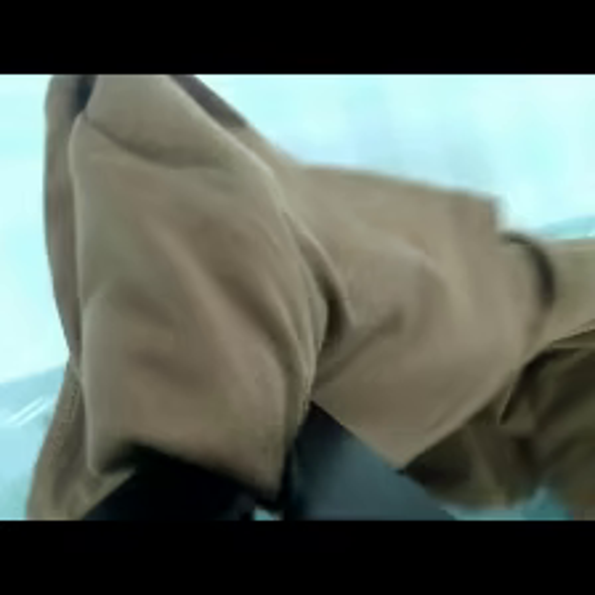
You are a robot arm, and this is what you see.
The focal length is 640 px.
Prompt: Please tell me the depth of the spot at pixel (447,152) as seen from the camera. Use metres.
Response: Approx. 0.480 m.

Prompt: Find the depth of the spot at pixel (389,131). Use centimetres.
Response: Approx. 46.1 cm.

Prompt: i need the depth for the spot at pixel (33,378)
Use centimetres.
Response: Approx. 34.1 cm.

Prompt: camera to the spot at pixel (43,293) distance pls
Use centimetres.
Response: Approx. 34.9 cm.

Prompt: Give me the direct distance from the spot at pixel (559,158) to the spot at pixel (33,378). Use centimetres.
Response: Approx. 43.7 cm.

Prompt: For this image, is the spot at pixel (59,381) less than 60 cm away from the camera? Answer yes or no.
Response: Yes.

